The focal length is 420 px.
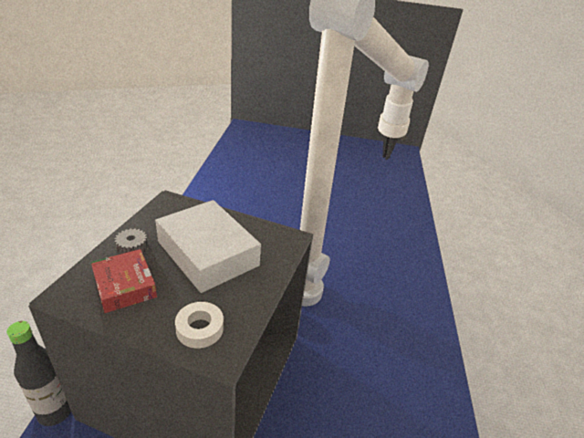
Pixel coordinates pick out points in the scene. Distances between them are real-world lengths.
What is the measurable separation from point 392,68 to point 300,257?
0.459m

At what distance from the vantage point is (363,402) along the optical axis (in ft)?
2.758

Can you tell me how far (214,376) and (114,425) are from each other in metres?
0.318

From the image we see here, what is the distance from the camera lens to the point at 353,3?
61.8cm

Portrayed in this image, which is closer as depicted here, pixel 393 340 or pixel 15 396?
pixel 393 340

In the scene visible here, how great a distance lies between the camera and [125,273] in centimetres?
61.0

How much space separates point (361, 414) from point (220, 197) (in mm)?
797

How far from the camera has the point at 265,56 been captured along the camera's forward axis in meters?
1.687

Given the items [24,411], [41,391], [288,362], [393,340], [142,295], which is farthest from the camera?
[24,411]

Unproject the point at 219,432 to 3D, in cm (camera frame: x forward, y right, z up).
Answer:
(59.3, -10.2, -30.1)

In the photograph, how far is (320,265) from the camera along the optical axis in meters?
0.965

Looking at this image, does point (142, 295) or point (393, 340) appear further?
point (393, 340)

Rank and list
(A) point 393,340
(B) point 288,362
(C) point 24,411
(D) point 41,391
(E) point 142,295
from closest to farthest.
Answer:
(E) point 142,295 < (D) point 41,391 < (B) point 288,362 < (A) point 393,340 < (C) point 24,411

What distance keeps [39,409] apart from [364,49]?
84.1 centimetres

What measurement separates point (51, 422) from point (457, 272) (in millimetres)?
2045

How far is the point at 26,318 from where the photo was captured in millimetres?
1801

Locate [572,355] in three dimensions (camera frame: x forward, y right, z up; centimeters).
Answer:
(191.7, 127.4, -61.9)

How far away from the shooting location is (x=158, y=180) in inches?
108.27

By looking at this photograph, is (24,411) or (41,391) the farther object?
(24,411)

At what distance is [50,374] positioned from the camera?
688mm

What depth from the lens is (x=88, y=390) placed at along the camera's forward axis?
66.8 cm

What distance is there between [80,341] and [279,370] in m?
0.416

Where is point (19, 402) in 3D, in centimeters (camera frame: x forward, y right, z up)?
(151.0, -97.4, -65.8)
